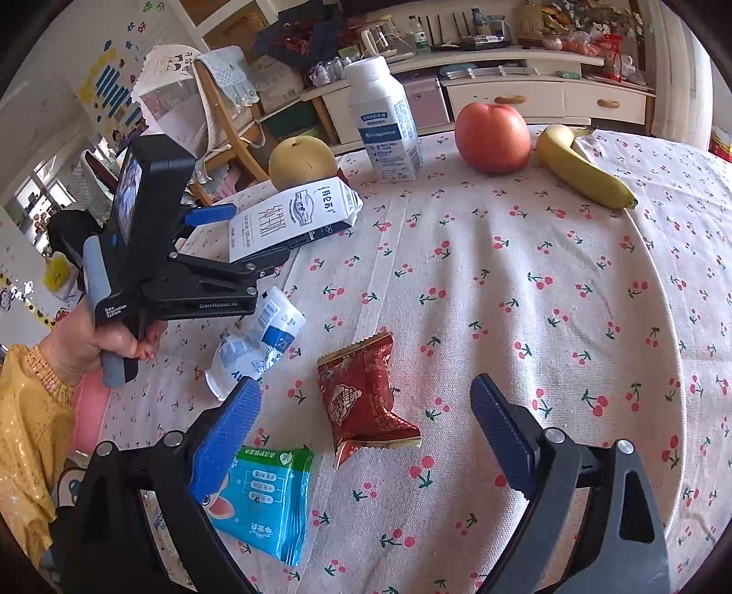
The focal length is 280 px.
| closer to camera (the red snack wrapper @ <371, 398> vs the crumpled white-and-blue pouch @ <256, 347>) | The red snack wrapper |
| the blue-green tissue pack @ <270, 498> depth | 0.124 m |
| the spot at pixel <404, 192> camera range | 0.262 m |
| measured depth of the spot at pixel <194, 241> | 0.399 m |
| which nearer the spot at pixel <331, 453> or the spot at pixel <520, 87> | The spot at pixel <331, 453> |
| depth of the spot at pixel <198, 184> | 1.213 m |
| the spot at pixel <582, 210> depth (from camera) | 0.174 m |
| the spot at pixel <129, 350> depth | 0.143 m |
